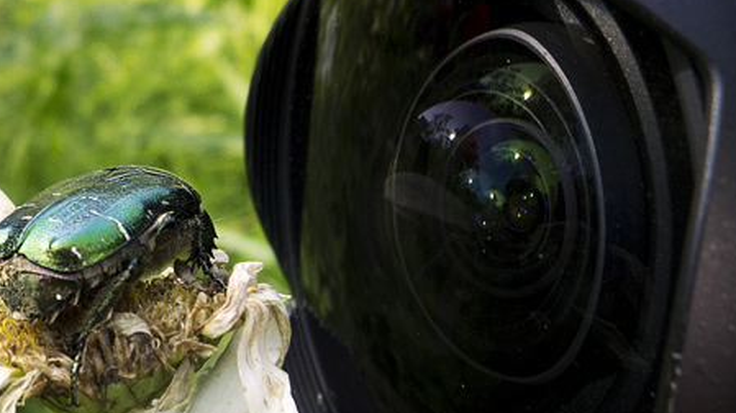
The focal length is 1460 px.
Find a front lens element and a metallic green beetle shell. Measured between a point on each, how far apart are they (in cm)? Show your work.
Front lens element: pixel (500, 210), depth: about 12.0 cm
Metallic green beetle shell: pixel (94, 248), depth: about 10.7 cm
Offset in the image plane: about 3.3 cm
Depth offset = 12.0 - 10.7 = 1.3 cm
Straight-line distance = sqrt(offset in the image plane^2 + depth offset^2) = sqrt(3.3^2 + 1.3^2) = 3.5 cm
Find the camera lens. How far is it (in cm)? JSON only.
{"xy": [489, 225], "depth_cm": 12.1}
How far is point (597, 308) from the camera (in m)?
0.11
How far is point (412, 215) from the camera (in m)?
0.13
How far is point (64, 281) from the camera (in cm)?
10.6
